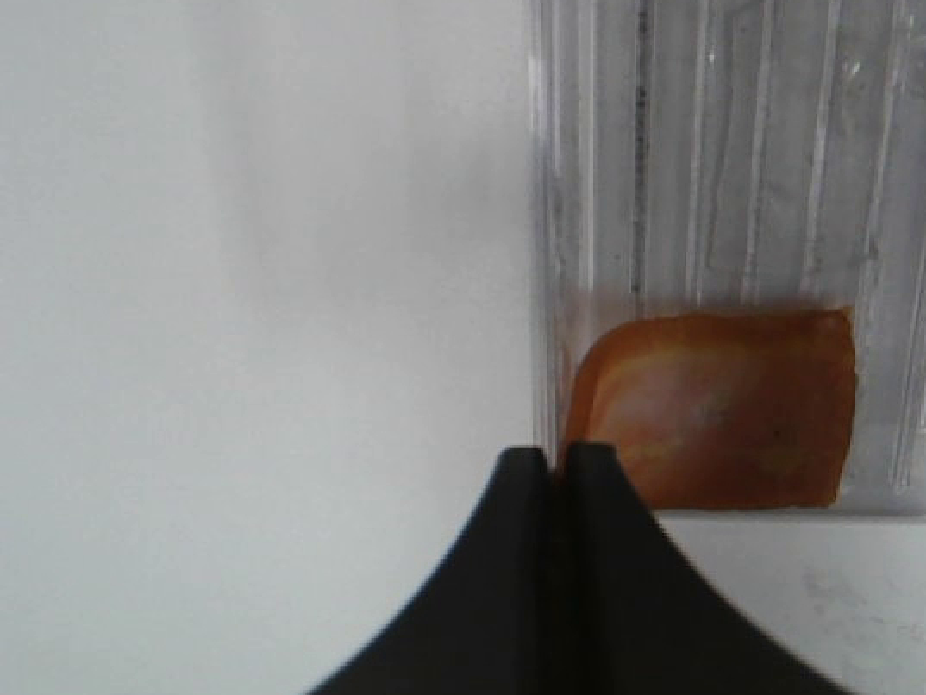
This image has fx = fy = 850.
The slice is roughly 5.5 centimeters across.
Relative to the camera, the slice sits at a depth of 16.8 centimeters.
